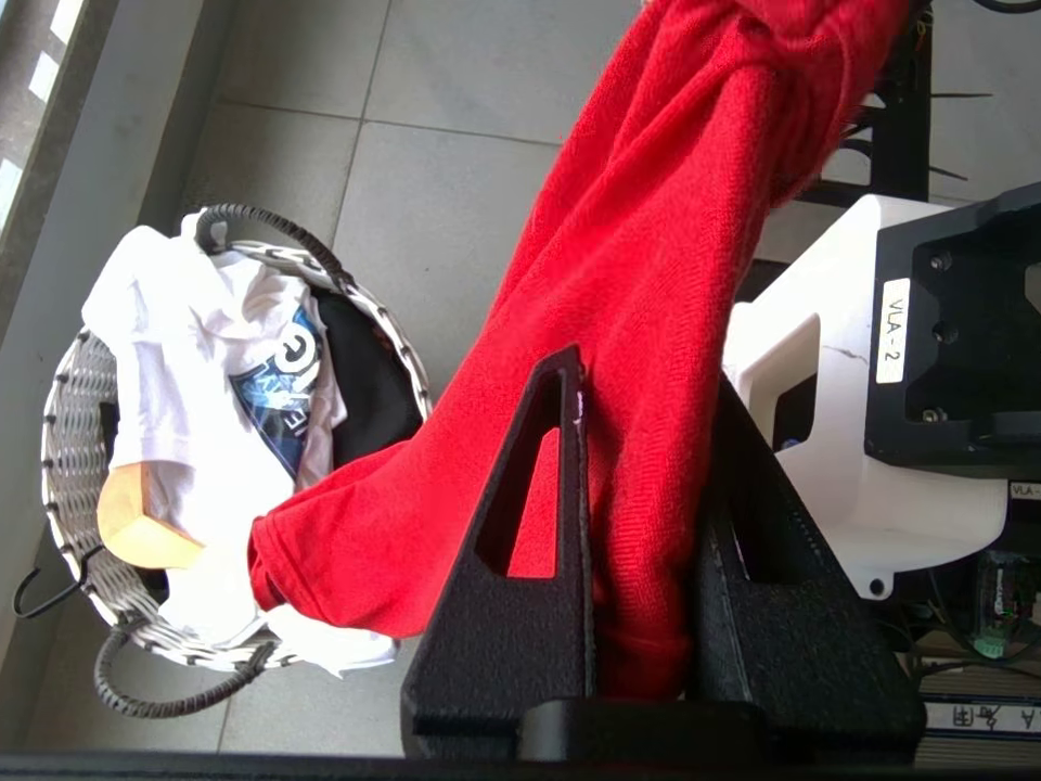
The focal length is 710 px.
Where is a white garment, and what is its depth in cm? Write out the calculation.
Position in the image: (202, 323)
Endpoints: (113, 457), (338, 391)
Apparent size = √((338 - 113)² + (457 - 391)²) = 234 px
Actual size ≈ 20.2 cm
Distance = focal length × actual size / apparent size = 710 × 20.2 / 234 = 61.3 cm
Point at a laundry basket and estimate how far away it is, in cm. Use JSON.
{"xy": [87, 383], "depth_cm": 66.1}
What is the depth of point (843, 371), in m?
0.291
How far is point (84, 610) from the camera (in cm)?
92.2
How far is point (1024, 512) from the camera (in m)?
0.460
